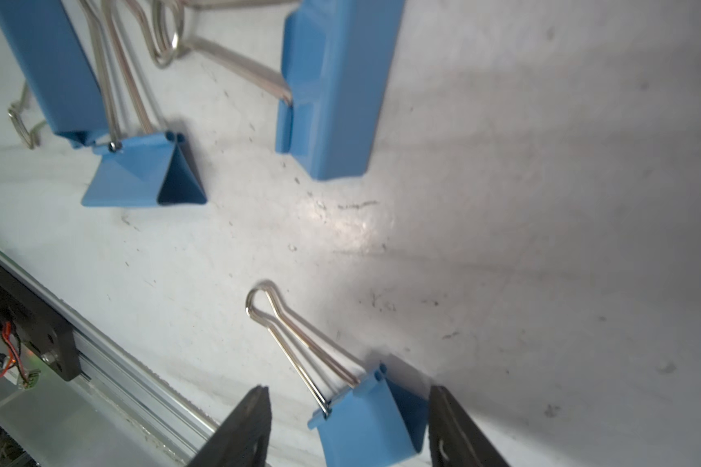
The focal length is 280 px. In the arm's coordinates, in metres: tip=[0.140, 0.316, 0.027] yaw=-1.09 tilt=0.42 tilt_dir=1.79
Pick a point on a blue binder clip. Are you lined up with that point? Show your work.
Blue binder clip: pixel (371, 423)
Spot straight below the gripper: (361, 382)
Gap right in the image ≈ 0.007 m
Gap up in the image ≈ -0.011 m
Image right, in the arm's axes = (cos(yaw), sin(yaw)) = (cos(-1.09), sin(-1.09)) = (0.462, -0.887)
Image up, in the arm's axes = (-sin(yaw), cos(yaw)) = (0.887, 0.462)
Move = gap right × image right + gap up × image up = 0.007 × (0.462, -0.887) + (-0.011) × (0.887, 0.462) = (-0.007, -0.011) m
Target = tip + move = (0.140, 0.316) + (-0.007, -0.011) = (0.133, 0.305) m
Length of the move = √((-0.007)² + (-0.011)²) = 0.013 m
Lined up (within 0.02 m)? 0.013 < 0.02, so yes
